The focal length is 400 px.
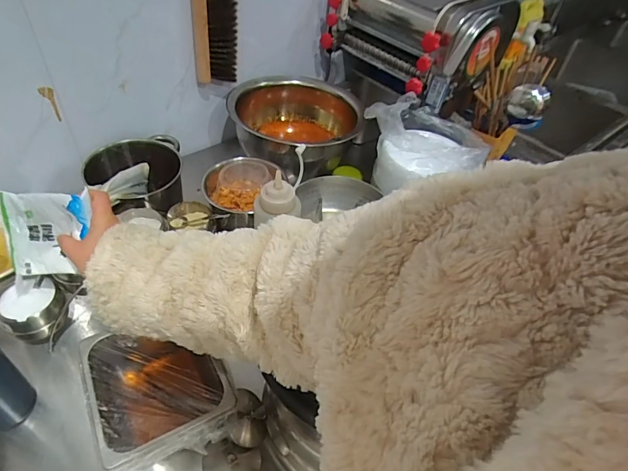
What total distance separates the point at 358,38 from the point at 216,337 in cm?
85.6

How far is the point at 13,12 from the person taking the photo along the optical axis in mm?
599

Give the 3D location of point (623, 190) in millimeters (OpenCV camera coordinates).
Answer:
(119, -18, 164)

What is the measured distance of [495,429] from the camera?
16.6cm

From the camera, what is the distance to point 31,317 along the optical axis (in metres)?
0.533

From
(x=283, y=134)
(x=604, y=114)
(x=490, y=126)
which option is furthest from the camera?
(x=604, y=114)

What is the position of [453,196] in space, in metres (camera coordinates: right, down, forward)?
(0.071, -0.020, 0.211)

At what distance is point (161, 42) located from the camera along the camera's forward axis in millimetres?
783

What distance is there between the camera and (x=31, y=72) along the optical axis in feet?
2.144

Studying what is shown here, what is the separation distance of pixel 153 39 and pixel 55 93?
216mm

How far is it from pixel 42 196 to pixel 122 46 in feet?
1.431

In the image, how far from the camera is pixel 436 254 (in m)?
0.197

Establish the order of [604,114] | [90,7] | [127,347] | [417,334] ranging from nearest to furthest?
[417,334] < [127,347] < [90,7] < [604,114]

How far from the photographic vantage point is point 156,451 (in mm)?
422

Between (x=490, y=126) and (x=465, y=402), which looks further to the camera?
(x=490, y=126)

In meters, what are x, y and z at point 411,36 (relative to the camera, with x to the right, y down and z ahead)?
(0.207, -0.429, 0.870)

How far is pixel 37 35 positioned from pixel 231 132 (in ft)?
1.496

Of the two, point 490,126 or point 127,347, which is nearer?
point 127,347

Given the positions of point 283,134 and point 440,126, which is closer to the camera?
point 440,126

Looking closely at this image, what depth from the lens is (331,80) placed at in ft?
3.713

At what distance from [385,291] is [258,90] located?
803 mm

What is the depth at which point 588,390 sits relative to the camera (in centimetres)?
10.7

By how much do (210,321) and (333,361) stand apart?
18.0cm
